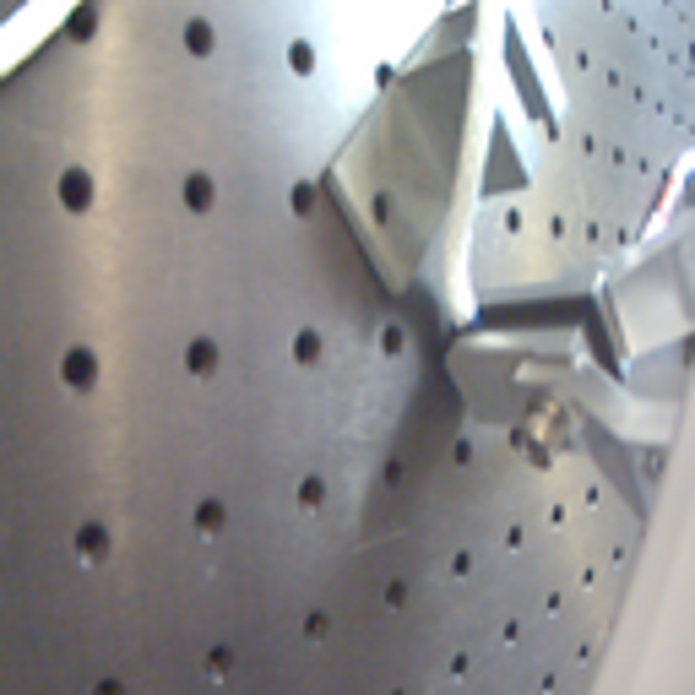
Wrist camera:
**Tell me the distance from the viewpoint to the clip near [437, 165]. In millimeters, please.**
140

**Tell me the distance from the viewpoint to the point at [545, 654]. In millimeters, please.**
184

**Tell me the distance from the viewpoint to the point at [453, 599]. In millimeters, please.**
153

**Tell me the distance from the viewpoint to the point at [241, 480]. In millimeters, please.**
114

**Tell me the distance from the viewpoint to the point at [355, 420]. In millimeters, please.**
131

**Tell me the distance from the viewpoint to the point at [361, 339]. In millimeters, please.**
131

